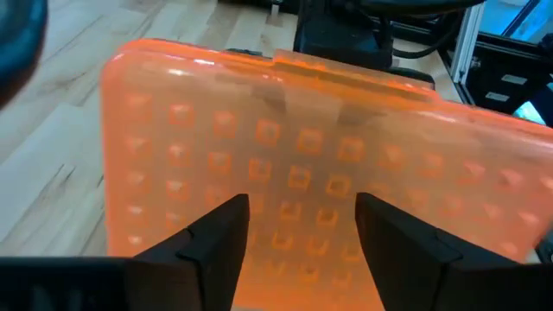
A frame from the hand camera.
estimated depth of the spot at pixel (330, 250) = 13.0 cm
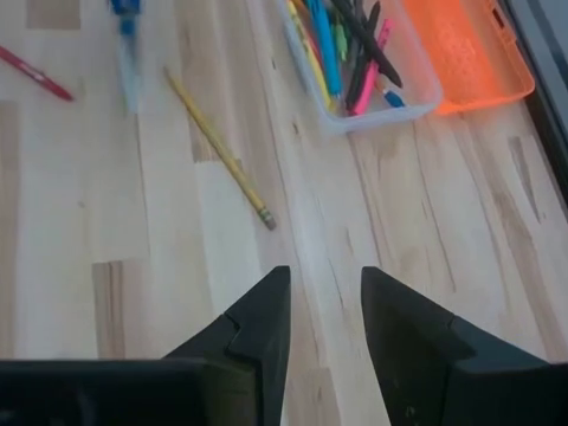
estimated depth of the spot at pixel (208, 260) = 32.2 cm
